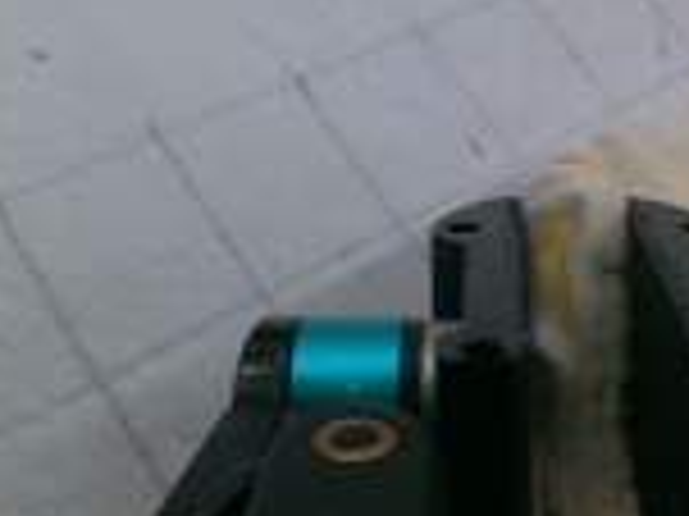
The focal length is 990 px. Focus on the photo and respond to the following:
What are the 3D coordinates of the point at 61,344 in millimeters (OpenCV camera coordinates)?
(-29, 9, 108)

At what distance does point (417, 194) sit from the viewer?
12.5 cm

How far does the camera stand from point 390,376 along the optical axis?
79 millimetres

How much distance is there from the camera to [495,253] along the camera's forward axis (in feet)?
0.29

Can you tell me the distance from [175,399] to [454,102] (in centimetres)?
5.4

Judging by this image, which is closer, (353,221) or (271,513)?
(271,513)

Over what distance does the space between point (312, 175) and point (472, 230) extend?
35 mm

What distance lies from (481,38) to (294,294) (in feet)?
0.16

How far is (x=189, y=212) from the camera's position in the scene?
11.8 cm

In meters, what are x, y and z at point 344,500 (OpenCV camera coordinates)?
(0.000, 0.015, 0.062)

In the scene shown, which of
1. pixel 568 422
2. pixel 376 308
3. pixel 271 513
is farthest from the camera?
pixel 376 308

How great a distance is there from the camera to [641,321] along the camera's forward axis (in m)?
0.09

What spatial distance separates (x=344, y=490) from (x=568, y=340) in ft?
0.13

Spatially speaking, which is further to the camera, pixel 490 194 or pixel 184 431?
pixel 490 194

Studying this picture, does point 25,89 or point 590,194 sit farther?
point 25,89

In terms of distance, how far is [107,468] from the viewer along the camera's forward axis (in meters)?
0.10

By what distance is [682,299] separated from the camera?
3.15 inches

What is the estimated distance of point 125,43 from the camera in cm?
12.7

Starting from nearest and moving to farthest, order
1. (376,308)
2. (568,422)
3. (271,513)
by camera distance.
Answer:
(271,513) → (568,422) → (376,308)

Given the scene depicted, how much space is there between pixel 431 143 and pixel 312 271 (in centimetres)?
2.5

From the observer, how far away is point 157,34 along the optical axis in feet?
0.42

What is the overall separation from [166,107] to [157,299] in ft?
0.08

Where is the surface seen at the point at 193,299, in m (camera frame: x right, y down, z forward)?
(-0.016, 0.004, 0.113)
